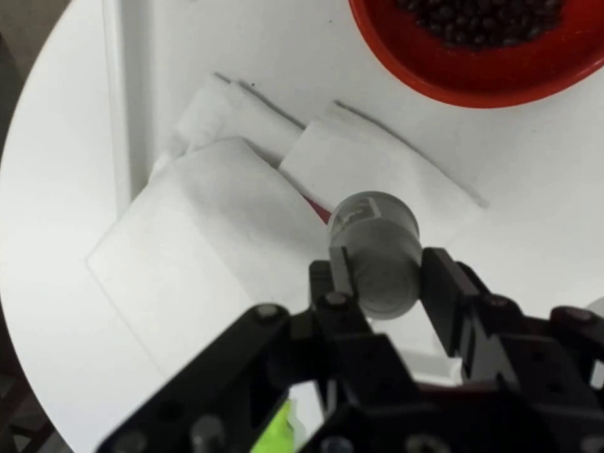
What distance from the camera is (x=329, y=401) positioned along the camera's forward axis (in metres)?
0.114

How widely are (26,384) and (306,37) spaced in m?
1.199

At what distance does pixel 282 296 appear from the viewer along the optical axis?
29.2 centimetres

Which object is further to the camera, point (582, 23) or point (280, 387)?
point (582, 23)

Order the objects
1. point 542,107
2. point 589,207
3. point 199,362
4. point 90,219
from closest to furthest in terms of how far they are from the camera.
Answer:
point 199,362, point 542,107, point 589,207, point 90,219

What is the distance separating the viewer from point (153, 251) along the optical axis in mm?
339

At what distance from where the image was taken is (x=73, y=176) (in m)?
0.391

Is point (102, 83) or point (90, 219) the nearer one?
point (102, 83)

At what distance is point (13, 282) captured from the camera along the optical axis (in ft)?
1.498

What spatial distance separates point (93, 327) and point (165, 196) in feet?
0.721

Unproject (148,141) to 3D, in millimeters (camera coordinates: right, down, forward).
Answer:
(-119, -66, 358)

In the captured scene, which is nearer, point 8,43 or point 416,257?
point 416,257

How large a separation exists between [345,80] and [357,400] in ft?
0.869

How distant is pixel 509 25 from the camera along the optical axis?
27.5 centimetres

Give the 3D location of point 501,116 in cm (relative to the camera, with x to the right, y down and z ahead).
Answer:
(13.5, -7.4, 31.4)

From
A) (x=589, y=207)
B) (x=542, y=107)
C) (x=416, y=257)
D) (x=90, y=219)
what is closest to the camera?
(x=416, y=257)

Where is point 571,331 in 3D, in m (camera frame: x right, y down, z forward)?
(0.068, 0.026, 0.116)

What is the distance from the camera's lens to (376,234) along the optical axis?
6.42 inches

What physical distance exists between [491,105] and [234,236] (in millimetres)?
173

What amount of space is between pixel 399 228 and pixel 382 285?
2.2cm

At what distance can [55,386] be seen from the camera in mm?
518

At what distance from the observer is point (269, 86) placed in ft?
1.061

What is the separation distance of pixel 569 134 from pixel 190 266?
27.7cm
